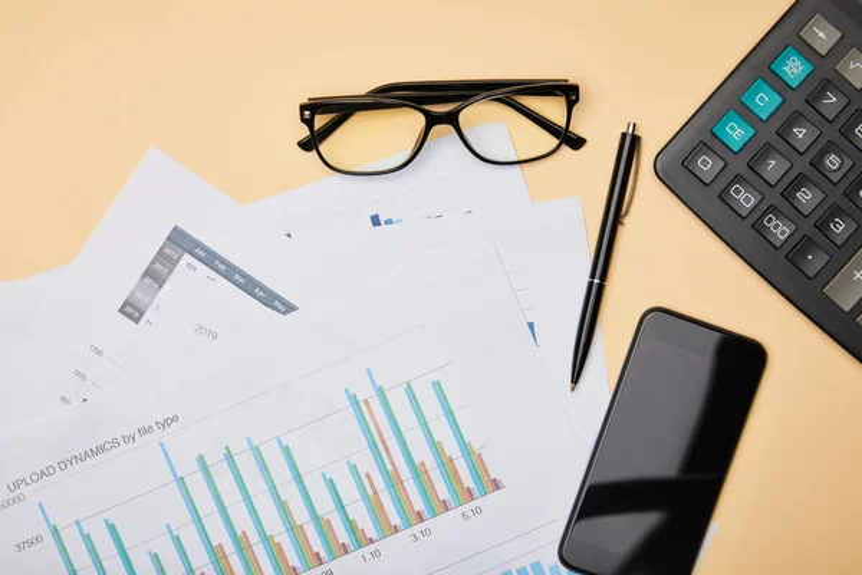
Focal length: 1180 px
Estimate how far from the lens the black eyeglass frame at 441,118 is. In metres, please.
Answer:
0.593 meters.
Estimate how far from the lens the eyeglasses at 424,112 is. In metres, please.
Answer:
0.592 meters.
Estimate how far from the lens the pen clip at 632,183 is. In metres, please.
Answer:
0.597 meters.
